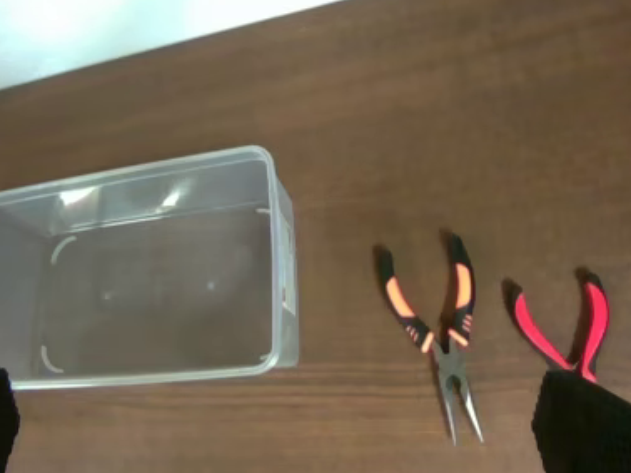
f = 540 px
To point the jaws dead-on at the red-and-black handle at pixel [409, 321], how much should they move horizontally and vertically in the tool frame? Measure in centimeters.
Right 11.1 centimeters / down 21.0 centimeters.
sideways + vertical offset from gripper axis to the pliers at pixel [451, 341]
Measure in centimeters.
Right 14.2 centimeters / down 21.7 centimeters.
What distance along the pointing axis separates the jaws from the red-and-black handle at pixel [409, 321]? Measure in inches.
About 11.7 inches.
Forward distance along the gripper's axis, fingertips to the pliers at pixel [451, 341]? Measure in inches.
About 11.0 inches.
